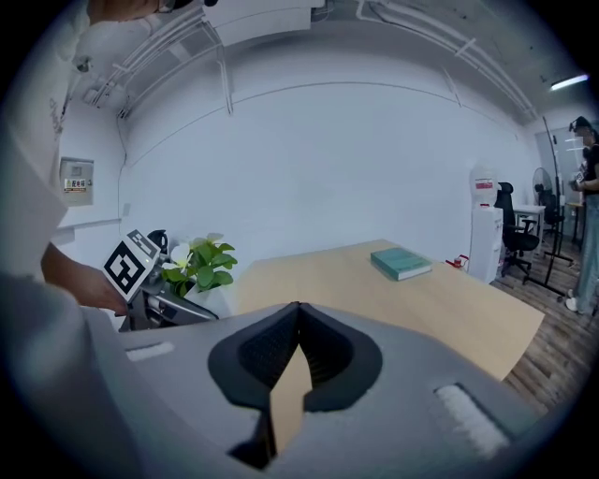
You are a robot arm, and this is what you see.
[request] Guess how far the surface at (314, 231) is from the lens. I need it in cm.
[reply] 102.5 cm
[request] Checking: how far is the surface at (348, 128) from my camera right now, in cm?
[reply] 89.0 cm
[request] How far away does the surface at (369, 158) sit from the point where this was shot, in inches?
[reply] 36.2 in
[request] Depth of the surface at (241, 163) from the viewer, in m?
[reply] 0.966 m
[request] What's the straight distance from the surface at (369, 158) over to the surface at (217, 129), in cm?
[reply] 124.4 cm
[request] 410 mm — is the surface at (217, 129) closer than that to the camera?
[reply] No
